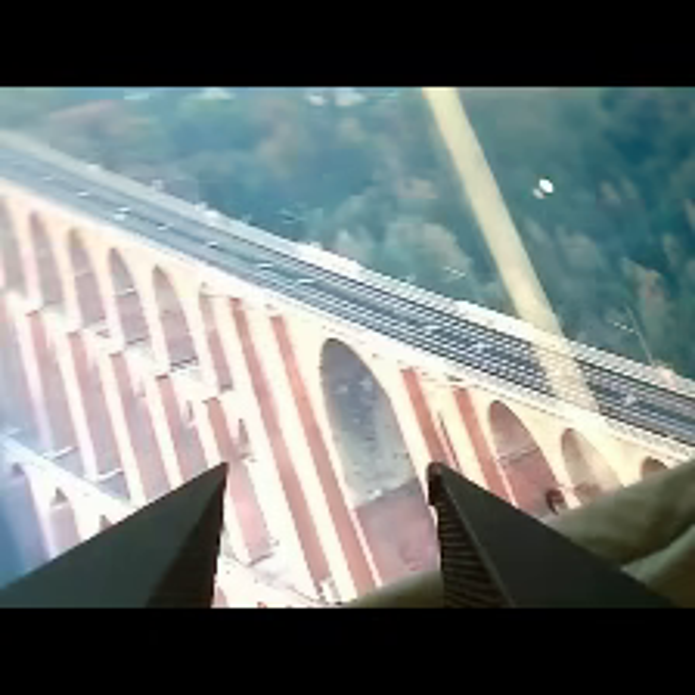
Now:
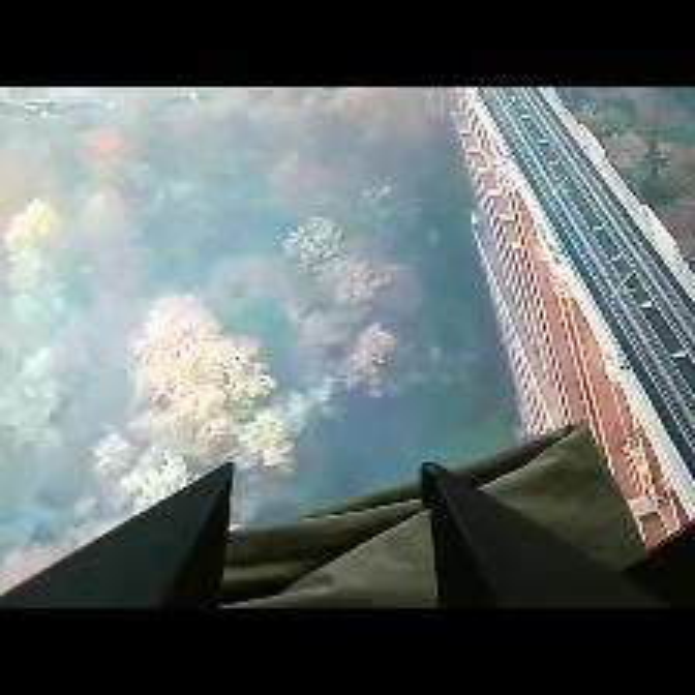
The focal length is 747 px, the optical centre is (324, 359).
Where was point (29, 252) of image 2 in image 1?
out of view
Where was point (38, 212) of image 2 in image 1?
out of view
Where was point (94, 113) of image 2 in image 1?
out of view
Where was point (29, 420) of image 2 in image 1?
out of view
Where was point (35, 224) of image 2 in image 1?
out of view
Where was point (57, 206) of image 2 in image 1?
out of view
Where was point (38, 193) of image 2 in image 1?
out of view
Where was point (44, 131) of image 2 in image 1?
out of view
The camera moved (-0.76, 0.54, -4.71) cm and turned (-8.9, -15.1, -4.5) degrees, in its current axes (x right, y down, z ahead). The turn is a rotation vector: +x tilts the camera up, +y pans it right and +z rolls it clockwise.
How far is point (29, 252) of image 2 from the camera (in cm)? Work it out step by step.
Match in image 1: out of view, so can't triangulate
Estimated depth: about 45.2 cm
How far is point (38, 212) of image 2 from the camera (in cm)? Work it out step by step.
Match in image 1: out of view, so can't triangulate
Estimated depth: about 46.5 cm
